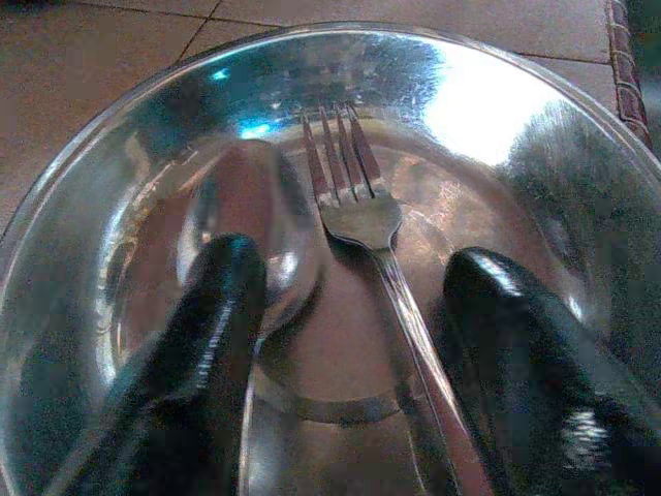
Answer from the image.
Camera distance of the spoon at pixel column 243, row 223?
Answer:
11.6 cm
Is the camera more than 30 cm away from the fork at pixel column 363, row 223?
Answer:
no
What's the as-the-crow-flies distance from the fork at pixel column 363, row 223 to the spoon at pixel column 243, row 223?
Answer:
3.7 cm
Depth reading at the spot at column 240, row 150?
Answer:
13.7 cm
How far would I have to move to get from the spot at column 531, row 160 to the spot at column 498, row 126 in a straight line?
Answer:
1.6 cm
